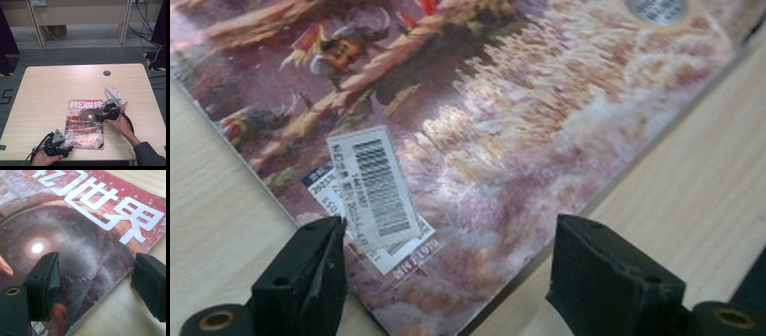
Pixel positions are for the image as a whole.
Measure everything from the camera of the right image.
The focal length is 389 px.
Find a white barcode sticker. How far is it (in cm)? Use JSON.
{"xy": [375, 190], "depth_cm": 12.7}
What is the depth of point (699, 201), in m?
0.130
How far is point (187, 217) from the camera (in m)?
0.121
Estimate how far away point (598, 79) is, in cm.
14.1
